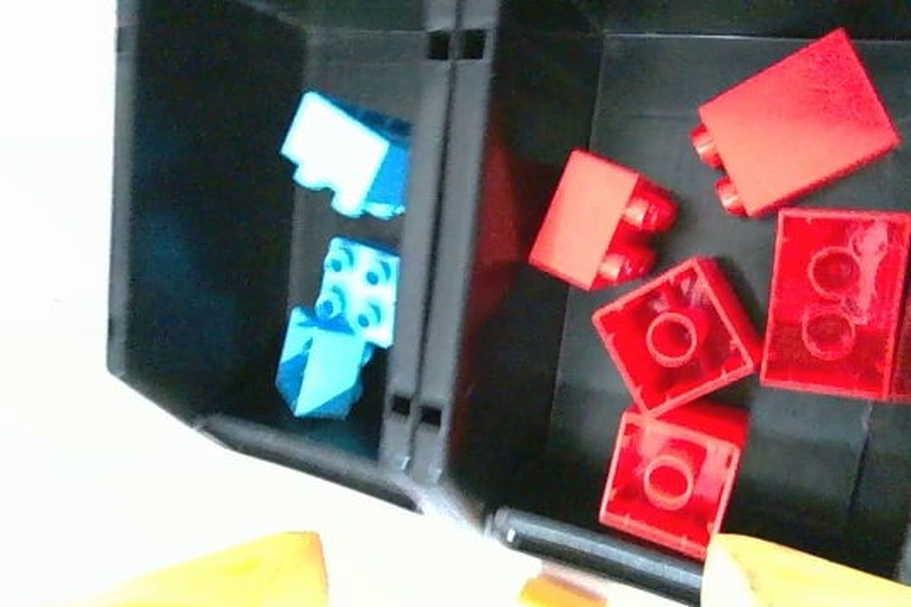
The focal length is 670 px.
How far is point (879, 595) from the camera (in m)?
0.07
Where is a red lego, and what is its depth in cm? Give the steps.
Position in the image: (803, 123)
Edges: (762, 74), (818, 185)
Size in pixels = sqrt((818 - 762)^2 + (185 - 74)^2) = 124 px
True size: about 3.1 cm
Depth = focal length * true size / size in pixels = 670 * 3.1 / 124 = 16.8 cm
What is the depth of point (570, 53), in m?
0.19
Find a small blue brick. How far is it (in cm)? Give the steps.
Position in the image: (357, 300)
Edges: (352, 330), (370, 247)
Size in pixels = sqrt((370 - 352)^2 + (330 - 247)^2) = 85 px
True size: about 3.1 cm
Depth = focal length * true size / size in pixels = 670 * 3.1 / 85 = 24.4 cm
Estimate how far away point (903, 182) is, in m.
0.18
